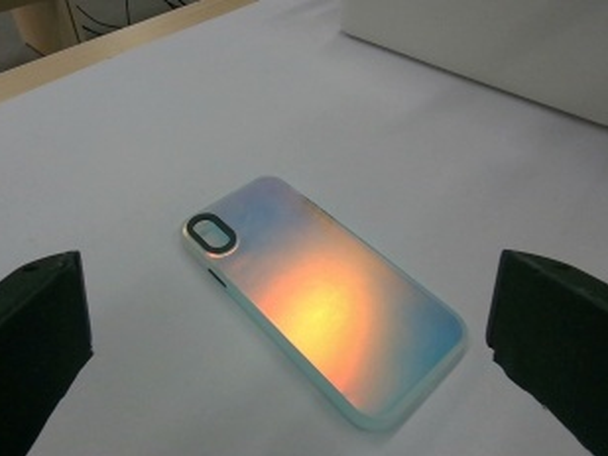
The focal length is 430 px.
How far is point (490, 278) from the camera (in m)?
0.230
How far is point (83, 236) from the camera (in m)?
0.248
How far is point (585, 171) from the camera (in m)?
0.290
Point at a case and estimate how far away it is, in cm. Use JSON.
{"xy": [323, 299], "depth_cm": 21.8}
